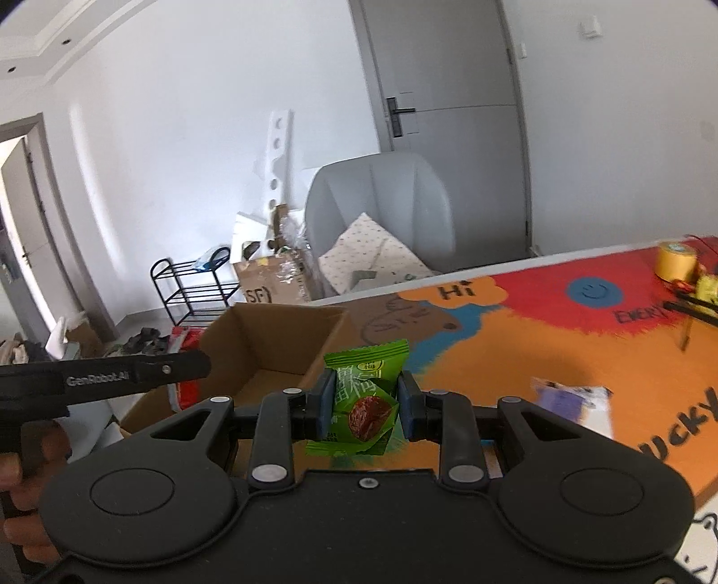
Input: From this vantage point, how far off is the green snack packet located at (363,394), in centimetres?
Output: 12.9 centimetres
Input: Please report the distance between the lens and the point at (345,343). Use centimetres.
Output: 30.9 centimetres
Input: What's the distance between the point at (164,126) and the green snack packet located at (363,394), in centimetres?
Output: 231.3 centimetres
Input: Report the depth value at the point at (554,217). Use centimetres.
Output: 159.8 centimetres
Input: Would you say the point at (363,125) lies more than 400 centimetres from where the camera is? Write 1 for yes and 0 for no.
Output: 0
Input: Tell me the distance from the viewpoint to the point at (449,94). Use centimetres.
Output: 161.2 centimetres
